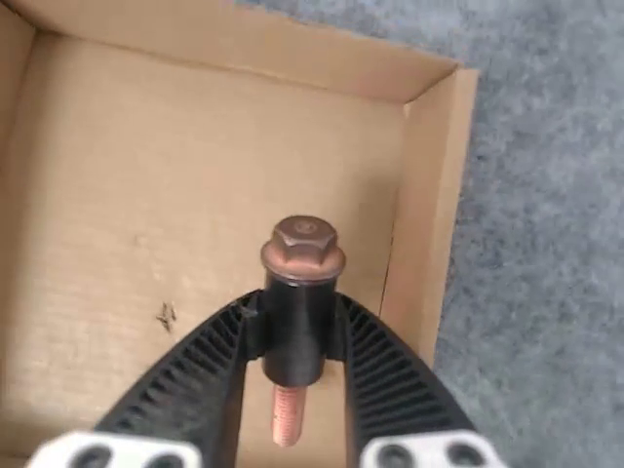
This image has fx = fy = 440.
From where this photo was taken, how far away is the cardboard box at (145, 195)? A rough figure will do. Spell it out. One hundred sixty-five millimetres.
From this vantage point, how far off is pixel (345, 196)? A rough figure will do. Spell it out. One hundred sixty-seven millimetres.
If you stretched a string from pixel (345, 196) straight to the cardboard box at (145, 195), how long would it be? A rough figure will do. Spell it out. Seventy-five millimetres.
